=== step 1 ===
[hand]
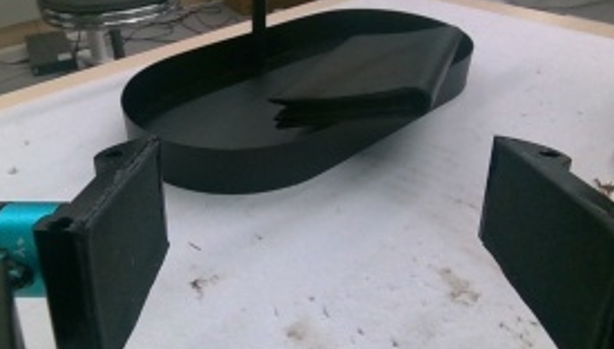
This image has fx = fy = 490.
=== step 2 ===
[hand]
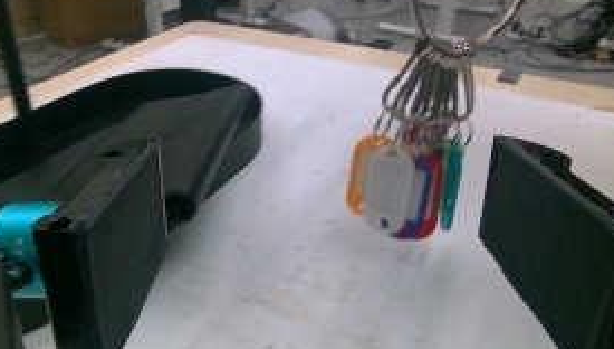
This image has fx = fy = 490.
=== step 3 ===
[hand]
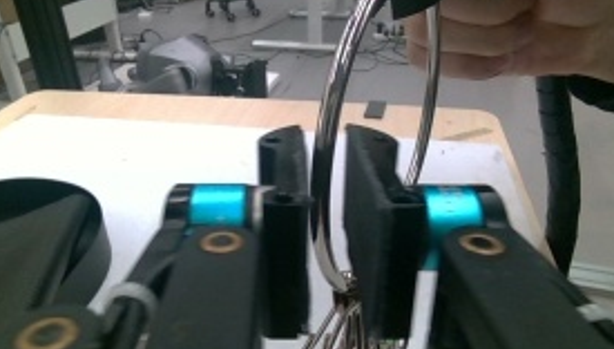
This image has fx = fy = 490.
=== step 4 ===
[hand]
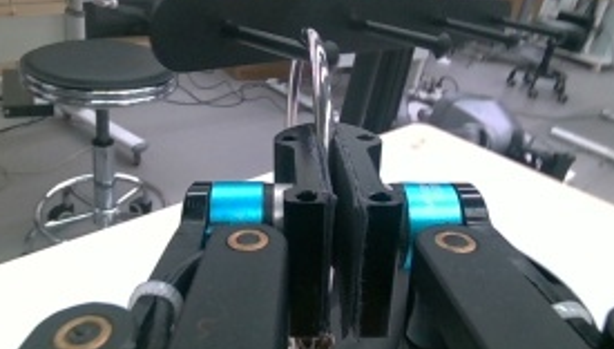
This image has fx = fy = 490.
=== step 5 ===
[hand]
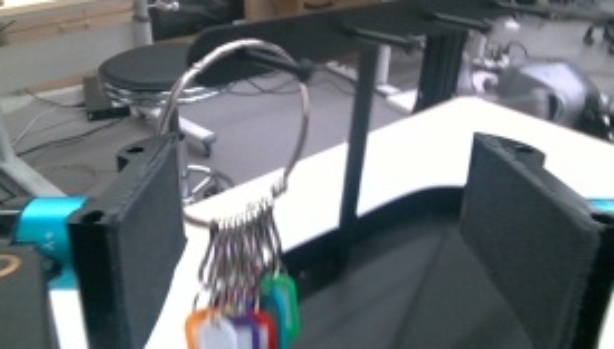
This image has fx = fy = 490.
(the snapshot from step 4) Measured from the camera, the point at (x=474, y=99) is 1974 mm away.
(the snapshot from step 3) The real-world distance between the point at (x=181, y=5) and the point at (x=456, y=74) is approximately 3835 mm.
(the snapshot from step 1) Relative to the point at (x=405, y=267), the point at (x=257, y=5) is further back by 150 mm.
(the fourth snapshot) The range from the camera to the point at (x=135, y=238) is 360 mm.
